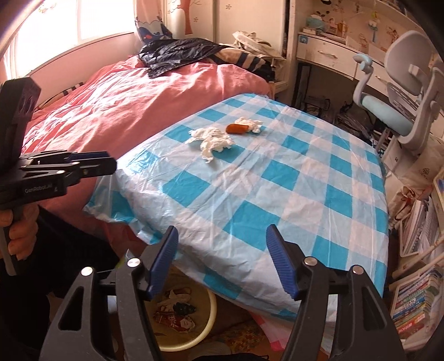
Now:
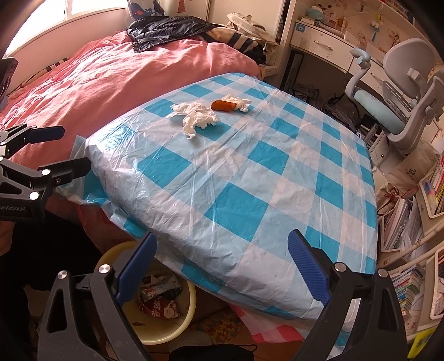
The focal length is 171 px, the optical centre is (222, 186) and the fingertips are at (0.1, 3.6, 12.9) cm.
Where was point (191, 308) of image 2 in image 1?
[211, 317]
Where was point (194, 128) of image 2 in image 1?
[211, 152]
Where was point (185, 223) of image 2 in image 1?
[206, 236]
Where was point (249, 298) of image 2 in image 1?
[263, 302]
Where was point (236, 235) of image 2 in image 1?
[250, 245]
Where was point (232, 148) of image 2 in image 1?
[247, 169]
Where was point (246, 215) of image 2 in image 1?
[260, 228]
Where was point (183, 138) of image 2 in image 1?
[202, 162]
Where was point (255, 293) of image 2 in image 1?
[268, 297]
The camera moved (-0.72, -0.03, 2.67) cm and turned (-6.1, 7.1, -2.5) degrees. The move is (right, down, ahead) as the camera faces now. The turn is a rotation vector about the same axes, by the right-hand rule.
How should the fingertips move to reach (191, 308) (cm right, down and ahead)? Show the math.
In image 1: (211, 317)
Lens distortion: too large to triangulate
Depth by eye ≈ 24.5 cm
Right of the camera ≈ -5.5 cm
Down from the camera ≈ 21.8 cm
From the fingertips = (right, down, depth) - fingertips = (-5.5, 21.8, 24.5) - (0.1, 3.6, 12.9) = (-5.6, 18.2, 11.6) cm
Between the fingers? no
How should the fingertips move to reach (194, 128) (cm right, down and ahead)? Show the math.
In image 1: (211, 152)
Lens distortion: small
With the camera's turn undone = (211, 152) rotated by (6.1, -7.1, 2.5) degrees = (191, 131)
Parallax in x = 191 - 194 = -3 px, too small to triangulate
Depth by eye ≈ 26.3 cm
Right of the camera ≈ -4.4 cm
Down from the camera ≈ -9.4 cm
From the fingertips = (right, down, depth) - fingertips = (-4.4, -9.4, 26.3) - (0.1, 3.6, 12.9) = (-4.5, -13.0, 13.4) cm
Between the fingers? no
